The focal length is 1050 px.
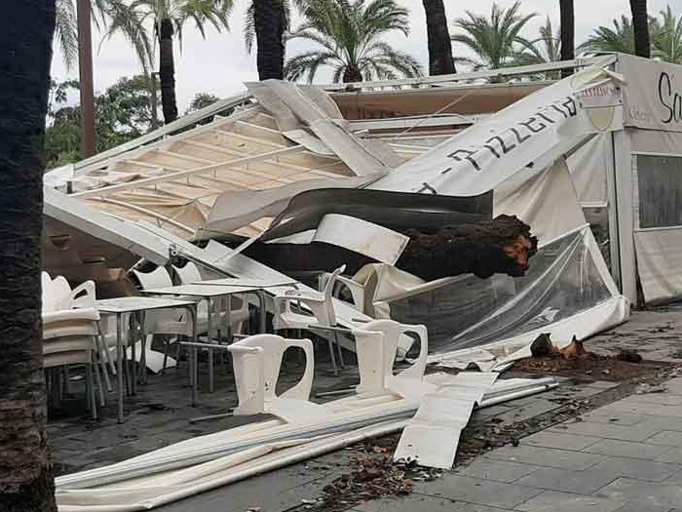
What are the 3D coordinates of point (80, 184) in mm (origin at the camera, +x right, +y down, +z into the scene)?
(-3221, -879, 12855)

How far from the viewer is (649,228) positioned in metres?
14.2

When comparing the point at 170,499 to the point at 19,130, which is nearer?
the point at 19,130

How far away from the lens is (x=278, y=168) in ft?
44.5

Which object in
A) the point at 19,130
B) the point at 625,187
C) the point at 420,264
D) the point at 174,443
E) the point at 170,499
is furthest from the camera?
the point at 625,187

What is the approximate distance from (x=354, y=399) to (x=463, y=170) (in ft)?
15.5

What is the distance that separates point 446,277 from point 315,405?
3.59 meters

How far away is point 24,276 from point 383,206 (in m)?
6.67

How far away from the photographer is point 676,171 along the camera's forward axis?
14.9m

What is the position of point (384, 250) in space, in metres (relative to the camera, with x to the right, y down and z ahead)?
(0.42, -0.06, 10.05)

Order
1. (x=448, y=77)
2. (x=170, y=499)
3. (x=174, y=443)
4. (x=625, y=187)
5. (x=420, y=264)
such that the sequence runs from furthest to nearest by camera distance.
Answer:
(x=448, y=77) > (x=625, y=187) > (x=420, y=264) > (x=174, y=443) > (x=170, y=499)

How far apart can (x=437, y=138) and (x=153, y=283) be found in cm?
622

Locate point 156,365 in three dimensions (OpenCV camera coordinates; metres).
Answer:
(-1.65, 0.98, 9.35)

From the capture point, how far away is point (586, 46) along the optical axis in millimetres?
36431

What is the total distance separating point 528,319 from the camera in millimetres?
11021

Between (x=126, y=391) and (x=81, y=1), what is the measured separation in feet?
30.3

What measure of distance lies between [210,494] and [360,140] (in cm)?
913

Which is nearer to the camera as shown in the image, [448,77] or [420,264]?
[420,264]

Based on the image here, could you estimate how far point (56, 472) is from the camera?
17.2 feet

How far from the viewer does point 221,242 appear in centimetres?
1055

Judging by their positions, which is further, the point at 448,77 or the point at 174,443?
the point at 448,77

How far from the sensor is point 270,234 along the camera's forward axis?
1027 centimetres

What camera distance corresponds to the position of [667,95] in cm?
1452
